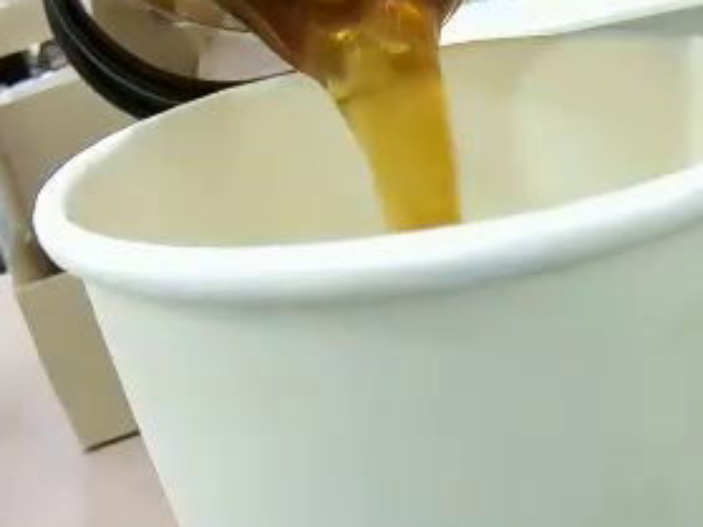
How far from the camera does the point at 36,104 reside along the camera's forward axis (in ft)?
1.547

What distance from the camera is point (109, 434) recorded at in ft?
1.516

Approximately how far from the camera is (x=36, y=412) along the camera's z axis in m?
0.515

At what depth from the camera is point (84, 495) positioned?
41.9 cm

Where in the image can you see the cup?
(467, 440)

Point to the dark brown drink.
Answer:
(401, 114)
